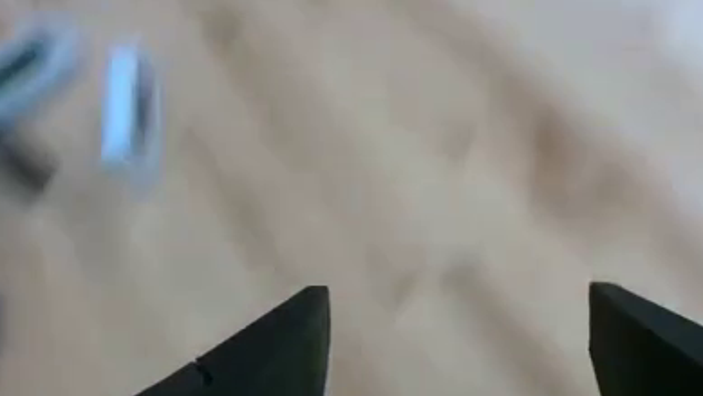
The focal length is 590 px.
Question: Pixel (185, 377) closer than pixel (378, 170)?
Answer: Yes

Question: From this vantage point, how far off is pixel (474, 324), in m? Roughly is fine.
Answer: Approx. 0.28 m

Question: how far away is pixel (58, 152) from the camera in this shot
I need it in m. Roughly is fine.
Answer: Approx. 0.35 m

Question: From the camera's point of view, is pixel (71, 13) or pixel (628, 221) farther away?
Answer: Pixel (71, 13)

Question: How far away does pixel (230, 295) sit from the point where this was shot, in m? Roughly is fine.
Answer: Approx. 0.30 m

